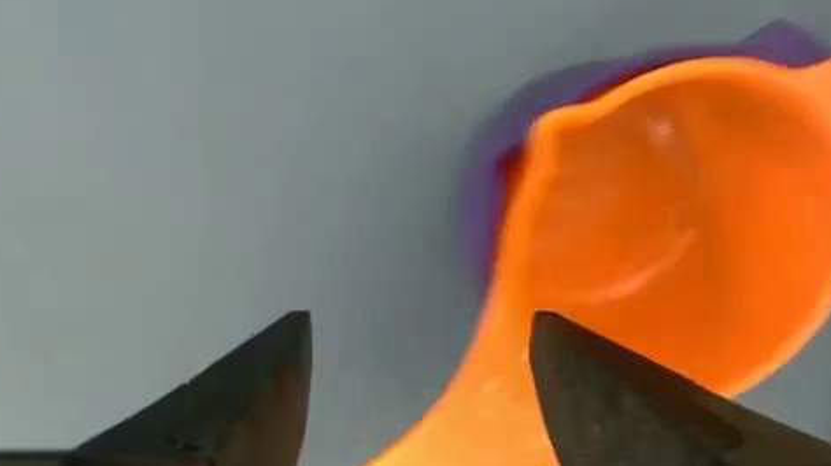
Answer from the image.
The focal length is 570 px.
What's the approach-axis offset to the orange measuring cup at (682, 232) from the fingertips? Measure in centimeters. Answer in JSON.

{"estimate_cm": 6}

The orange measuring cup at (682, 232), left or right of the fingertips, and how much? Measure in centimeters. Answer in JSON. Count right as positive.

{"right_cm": 8}

